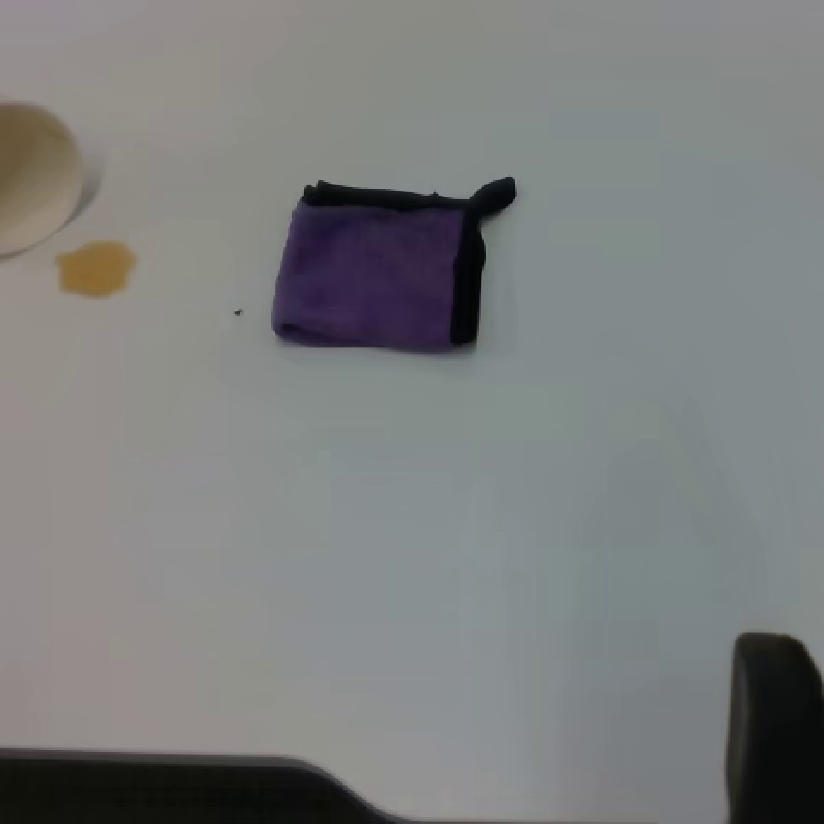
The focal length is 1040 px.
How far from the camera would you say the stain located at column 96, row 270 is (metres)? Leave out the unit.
0.597

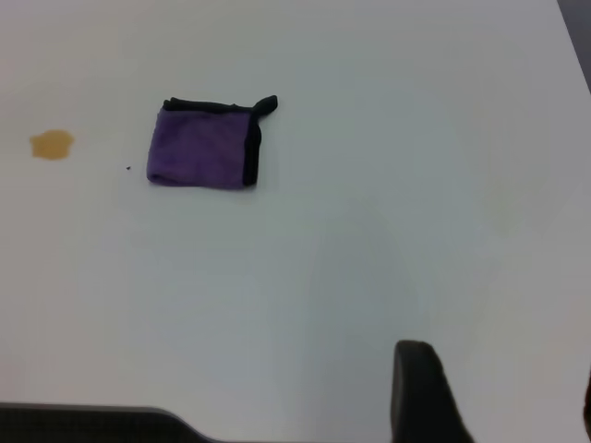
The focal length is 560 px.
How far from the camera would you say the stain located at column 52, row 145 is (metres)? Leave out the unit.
0.597

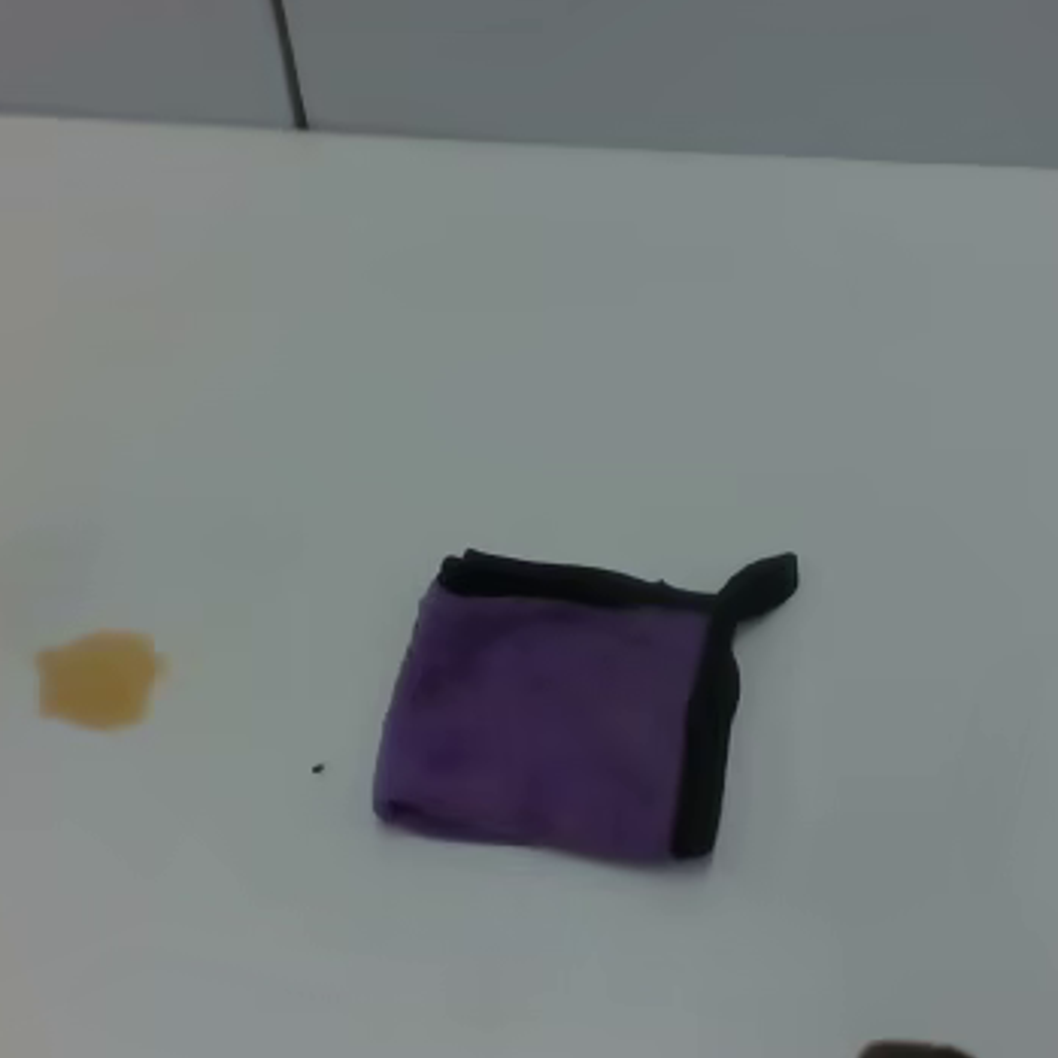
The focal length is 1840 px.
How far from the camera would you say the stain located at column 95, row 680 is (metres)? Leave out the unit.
0.637

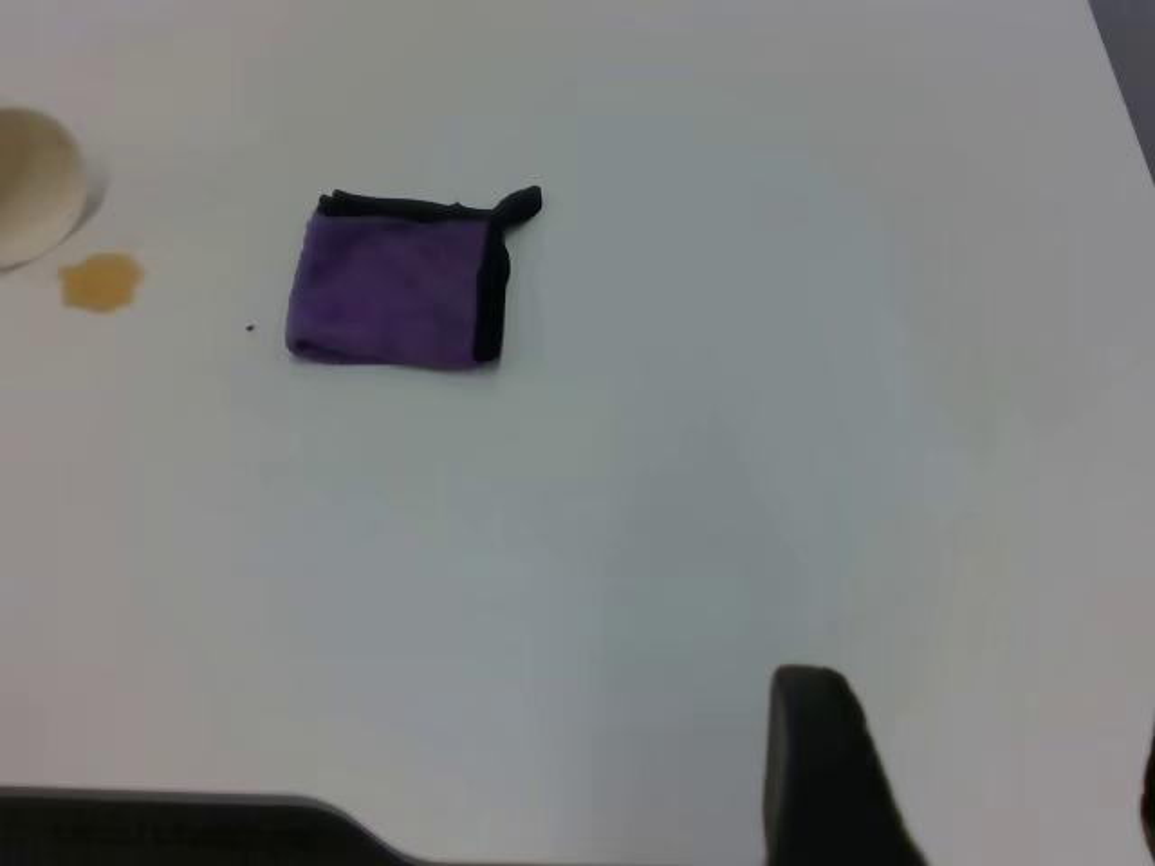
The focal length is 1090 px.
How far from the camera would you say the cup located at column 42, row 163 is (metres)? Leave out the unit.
0.620

